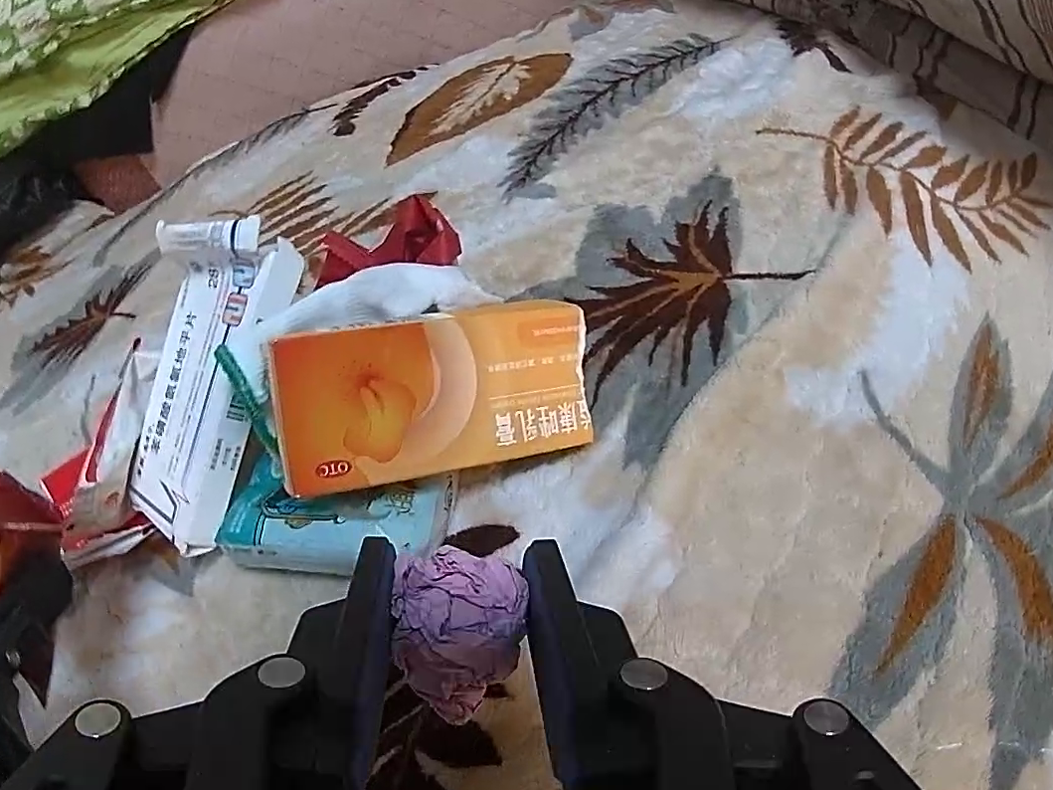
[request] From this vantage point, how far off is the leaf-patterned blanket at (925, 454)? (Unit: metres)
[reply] About 0.152 m from the camera.
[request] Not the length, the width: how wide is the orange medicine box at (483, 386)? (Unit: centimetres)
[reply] 4.6 cm
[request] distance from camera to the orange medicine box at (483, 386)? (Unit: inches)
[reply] Looks like 7.2 in.
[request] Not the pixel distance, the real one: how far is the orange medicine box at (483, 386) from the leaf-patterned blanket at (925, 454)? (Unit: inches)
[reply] It's about 5.8 in.
